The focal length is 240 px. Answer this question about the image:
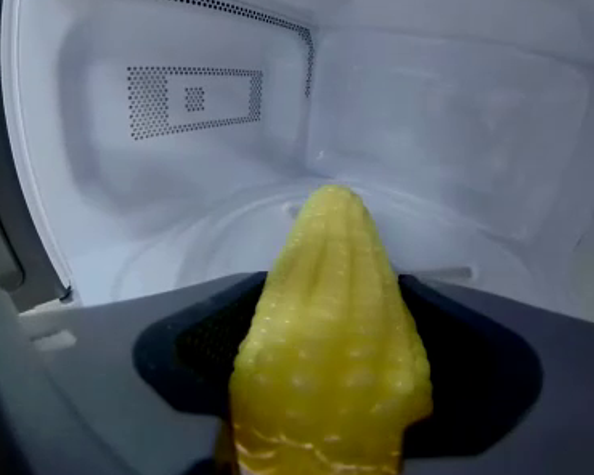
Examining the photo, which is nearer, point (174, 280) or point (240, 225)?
point (174, 280)

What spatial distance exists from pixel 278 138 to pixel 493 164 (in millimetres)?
245

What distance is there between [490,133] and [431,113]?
0.066 meters

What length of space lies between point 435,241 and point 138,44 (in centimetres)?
27.7

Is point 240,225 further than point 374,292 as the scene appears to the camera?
Yes

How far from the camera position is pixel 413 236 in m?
0.198

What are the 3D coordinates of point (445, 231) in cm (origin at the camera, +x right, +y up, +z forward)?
(13.5, -0.1, 20.1)

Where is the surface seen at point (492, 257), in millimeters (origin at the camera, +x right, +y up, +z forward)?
(162, -27, 173)

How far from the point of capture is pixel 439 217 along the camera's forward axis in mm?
219

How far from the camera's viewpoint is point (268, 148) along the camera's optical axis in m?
0.277

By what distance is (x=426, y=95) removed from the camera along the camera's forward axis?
19.8 centimetres

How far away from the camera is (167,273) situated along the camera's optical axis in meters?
0.158

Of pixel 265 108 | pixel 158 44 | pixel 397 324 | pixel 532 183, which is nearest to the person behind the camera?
pixel 397 324

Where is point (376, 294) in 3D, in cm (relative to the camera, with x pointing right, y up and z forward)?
(2.7, -2.1, 8.5)

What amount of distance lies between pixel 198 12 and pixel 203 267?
184 mm

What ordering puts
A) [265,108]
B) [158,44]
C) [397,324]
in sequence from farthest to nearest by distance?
[265,108] > [158,44] > [397,324]

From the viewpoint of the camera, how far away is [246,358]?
8.0cm

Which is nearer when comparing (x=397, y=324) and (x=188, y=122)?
(x=397, y=324)

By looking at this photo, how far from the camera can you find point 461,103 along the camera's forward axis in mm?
179

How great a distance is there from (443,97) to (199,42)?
0.787 ft

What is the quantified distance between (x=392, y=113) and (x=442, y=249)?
0.524ft

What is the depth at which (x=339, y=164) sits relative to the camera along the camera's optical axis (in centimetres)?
29.2

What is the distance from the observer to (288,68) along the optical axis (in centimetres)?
23.9
